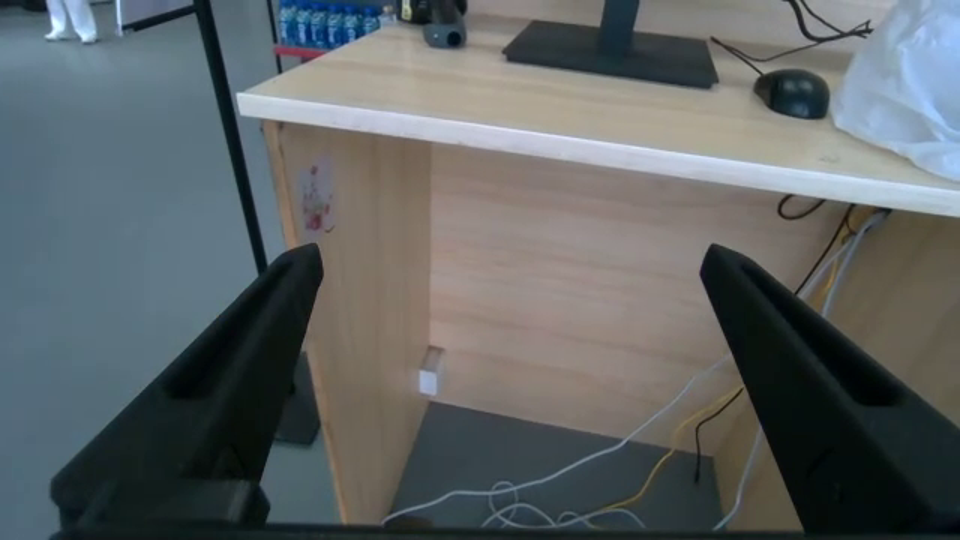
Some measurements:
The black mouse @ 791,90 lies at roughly 44.2 cm from the camera.
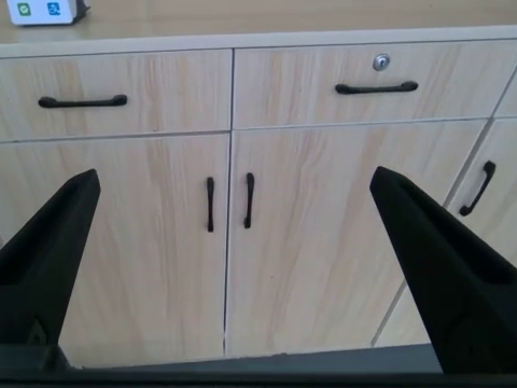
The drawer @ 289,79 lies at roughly 53.5 cm from the camera.
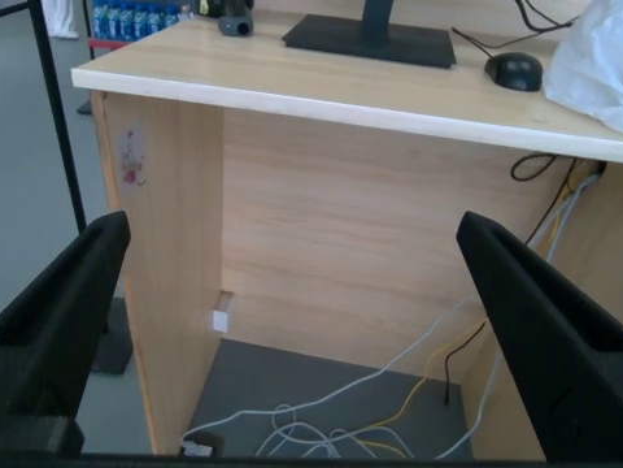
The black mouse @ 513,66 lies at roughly 47.9 cm from the camera.
